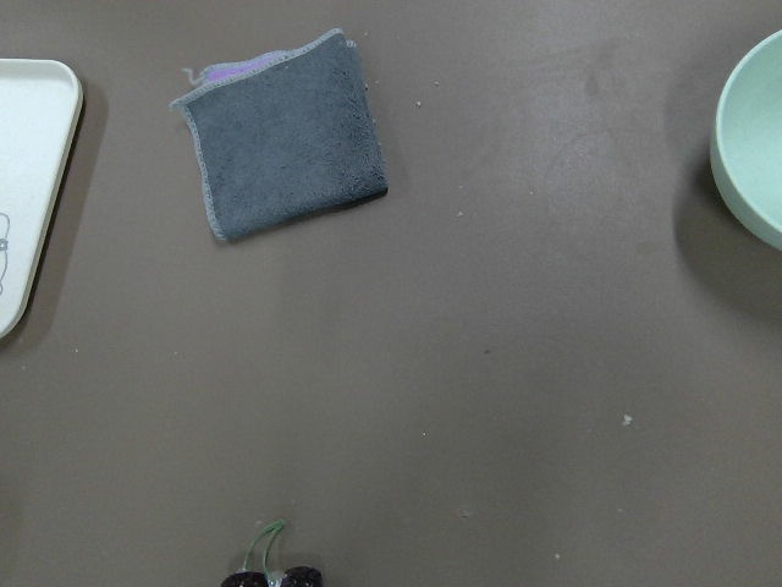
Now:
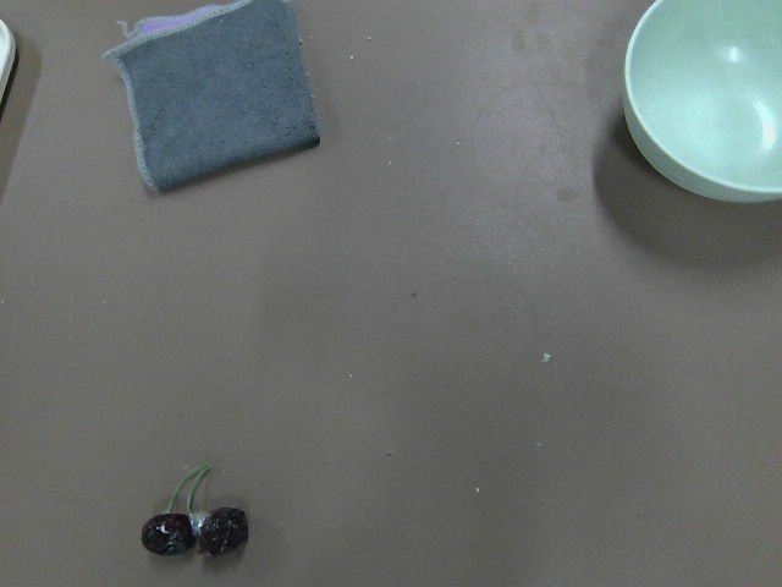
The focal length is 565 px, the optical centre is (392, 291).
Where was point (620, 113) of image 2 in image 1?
[703, 161]
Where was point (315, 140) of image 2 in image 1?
[384, 189]
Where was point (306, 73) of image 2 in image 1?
[372, 121]
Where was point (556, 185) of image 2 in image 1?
[635, 238]
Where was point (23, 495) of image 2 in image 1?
[102, 546]
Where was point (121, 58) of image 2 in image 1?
[188, 106]
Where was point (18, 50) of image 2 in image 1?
[86, 98]
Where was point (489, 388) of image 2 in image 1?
[567, 450]
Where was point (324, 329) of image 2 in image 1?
[396, 385]
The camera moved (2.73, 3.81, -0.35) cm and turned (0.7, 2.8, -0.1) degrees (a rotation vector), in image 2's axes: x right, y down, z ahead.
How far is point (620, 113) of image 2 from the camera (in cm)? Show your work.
Same point in image 1: (703, 161)
Lens distortion: small
Corrected for the turn = (703, 161) rotated by (-0.7, -2.8, 0.1) degrees = (667, 172)
Parallax in y = 172 − 113 = 59 px
Pixels from centre = 172 − 291 = -119 px
Depth = (focal length × move down − pixels from centre × move ahead) ÷ parallax = (565 × 3.81 − (-119) × (-0.35)) ÷ 59 = (2152.65 − 41.65) ÷ 59 = 2111 ÷ 59 = 35.8 cm
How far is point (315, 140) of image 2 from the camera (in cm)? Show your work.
Same point in image 1: (384, 189)
Lens distortion: small
Corrected for the turn = (384, 189) rotated by (-0.7, -2.8, 0.1) degrees = (357, 196)
Parallax in y = 196 − 140 = 56 px
Pixels from centre = 196 − 291 = -95 px
Depth = (focal length × move down − pixels from centre × move ahead) ÷ parallax = (565 × 3.81 − (-95) × (-0.35)) ÷ 56 = (2152.65 − 33.25) ÷ 56 = 2119.4 ÷ 56 = 37.8 cm
